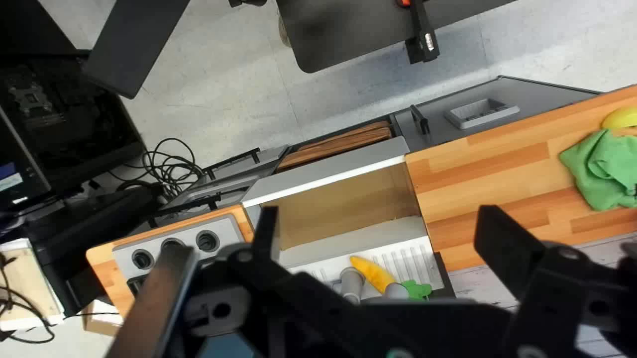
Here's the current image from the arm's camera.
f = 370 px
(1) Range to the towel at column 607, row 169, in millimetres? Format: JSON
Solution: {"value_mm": 567}
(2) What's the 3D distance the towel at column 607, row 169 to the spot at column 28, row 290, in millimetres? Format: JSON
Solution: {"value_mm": 1253}
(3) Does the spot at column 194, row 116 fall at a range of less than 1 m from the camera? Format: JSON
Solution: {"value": false}
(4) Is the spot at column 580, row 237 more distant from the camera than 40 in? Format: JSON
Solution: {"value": false}
